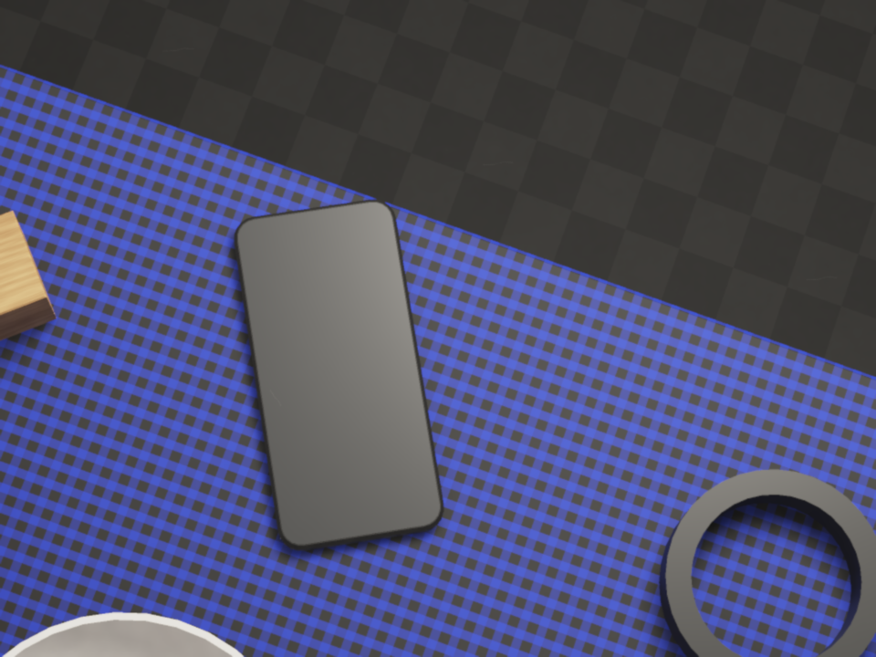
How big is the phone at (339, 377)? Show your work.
Physical size ≈ 15.6 cm
Endpoints: (313, 208), (364, 540)
Size in the image = √((364 − 313)² + (540 − 208)²) = 336 px
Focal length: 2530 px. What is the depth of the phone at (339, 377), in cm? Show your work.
Distance = focal length × physical size ÷ size in the image = 2530 × 15.6 ÷ 336 = 117.5 cm
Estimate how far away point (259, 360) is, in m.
1.152
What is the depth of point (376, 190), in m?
2.133
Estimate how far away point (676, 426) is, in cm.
116.1
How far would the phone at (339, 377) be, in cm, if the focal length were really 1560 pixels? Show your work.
Distance = focal length × physical size ÷ size in the image = 1560 × 15.6 ÷ 336 = 72.4 cm
